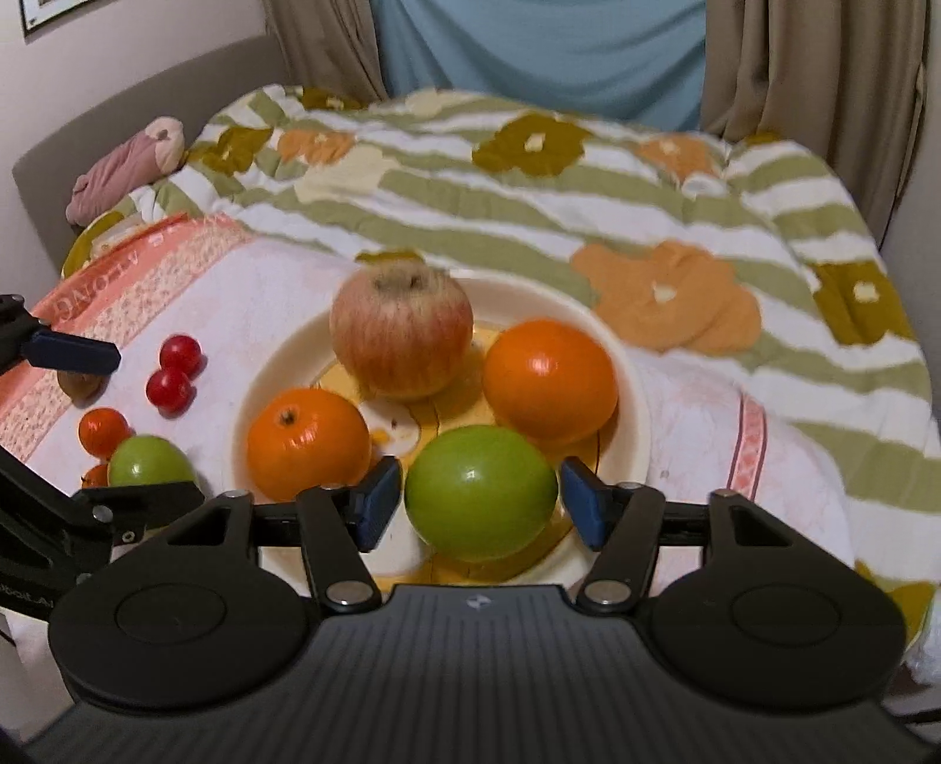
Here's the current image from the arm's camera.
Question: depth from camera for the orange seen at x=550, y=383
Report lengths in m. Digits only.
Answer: 0.18

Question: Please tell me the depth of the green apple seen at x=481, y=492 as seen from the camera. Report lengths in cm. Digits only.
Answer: 12

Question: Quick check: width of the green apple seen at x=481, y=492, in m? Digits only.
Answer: 0.04

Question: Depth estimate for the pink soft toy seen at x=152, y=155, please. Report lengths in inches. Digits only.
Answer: 32

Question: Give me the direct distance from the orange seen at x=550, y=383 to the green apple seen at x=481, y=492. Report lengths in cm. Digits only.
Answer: 7

